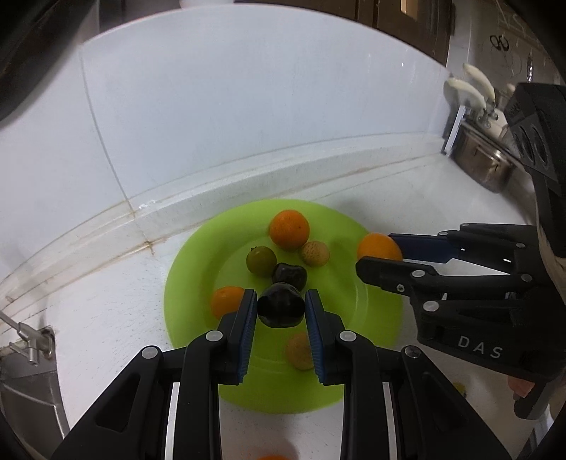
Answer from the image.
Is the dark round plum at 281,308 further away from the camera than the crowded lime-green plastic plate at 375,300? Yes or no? No.
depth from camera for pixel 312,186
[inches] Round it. 12 in.
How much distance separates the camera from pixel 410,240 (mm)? 130 mm.
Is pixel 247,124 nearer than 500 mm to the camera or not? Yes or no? Yes.
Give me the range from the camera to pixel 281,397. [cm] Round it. 12 cm.
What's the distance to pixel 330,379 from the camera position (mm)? 63 mm.
